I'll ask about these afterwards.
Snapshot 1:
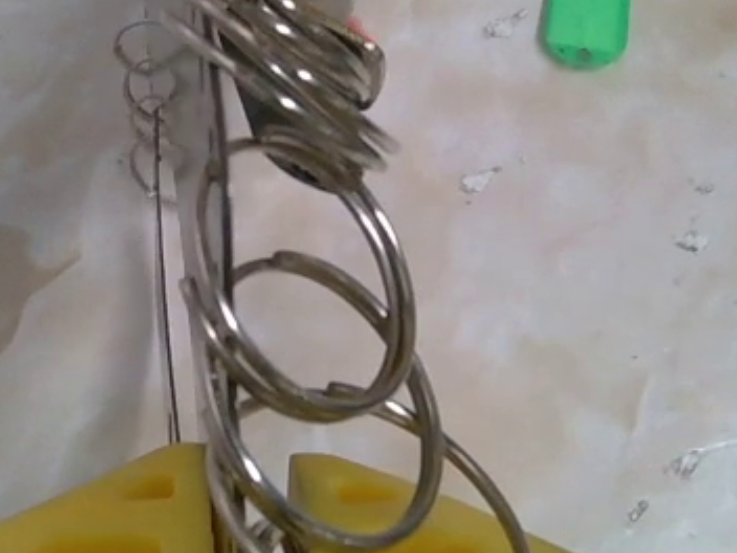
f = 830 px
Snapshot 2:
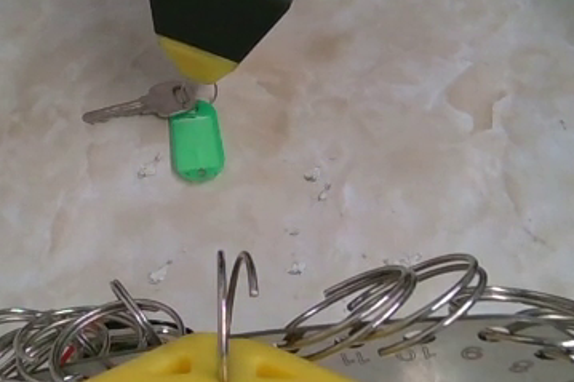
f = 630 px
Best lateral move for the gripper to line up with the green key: left.
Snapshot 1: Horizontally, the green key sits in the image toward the right.
